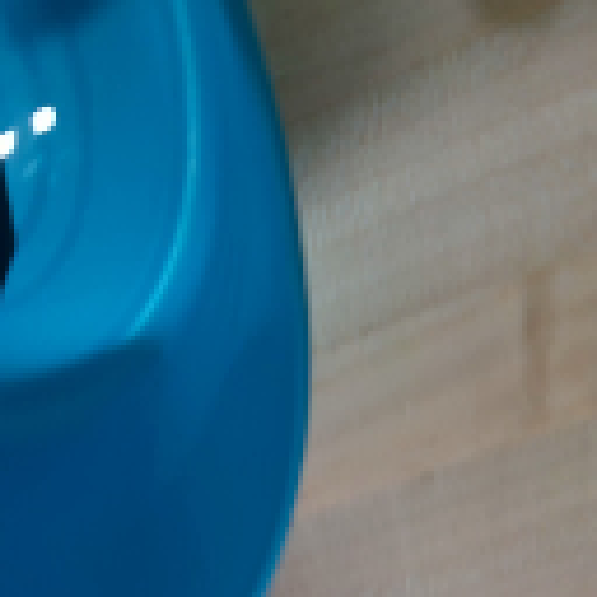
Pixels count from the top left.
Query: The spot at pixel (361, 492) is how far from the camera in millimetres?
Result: 117 millimeters
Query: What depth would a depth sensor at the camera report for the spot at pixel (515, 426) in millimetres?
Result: 112 millimeters
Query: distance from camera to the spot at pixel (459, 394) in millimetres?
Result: 108 millimeters
